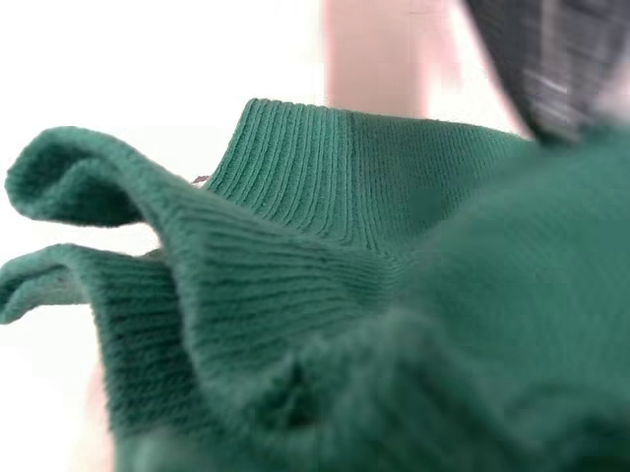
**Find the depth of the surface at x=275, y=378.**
7 cm

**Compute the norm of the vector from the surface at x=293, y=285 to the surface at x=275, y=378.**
2 cm

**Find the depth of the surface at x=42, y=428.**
14 cm

